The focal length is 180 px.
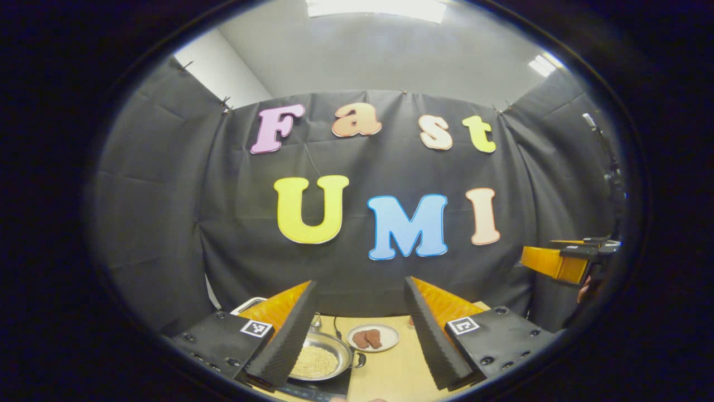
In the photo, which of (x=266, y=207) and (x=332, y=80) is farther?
(x=332, y=80)

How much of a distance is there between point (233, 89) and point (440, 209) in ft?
6.380

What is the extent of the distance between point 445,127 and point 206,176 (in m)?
1.389

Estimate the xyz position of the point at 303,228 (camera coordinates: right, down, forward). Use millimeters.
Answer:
(-229, 127, 735)

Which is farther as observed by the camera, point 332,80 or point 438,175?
point 332,80

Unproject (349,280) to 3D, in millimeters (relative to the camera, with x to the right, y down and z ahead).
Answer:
(-31, 387, 719)

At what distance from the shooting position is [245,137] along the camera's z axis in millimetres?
798

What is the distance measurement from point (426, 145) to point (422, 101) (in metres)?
0.370

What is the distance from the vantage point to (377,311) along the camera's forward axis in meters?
0.703

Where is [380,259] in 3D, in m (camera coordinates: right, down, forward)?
(0.100, 0.273, 0.716)

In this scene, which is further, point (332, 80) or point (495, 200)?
point (332, 80)

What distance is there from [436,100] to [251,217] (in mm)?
1276

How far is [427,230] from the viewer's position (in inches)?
28.30

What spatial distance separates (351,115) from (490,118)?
95.3 cm

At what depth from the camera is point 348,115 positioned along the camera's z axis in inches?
32.80

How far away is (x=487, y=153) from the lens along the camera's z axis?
0.773 metres

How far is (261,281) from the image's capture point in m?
0.718

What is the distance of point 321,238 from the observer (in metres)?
0.731

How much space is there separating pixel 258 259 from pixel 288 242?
20.6cm

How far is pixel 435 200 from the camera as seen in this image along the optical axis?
731mm

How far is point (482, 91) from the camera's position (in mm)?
1249
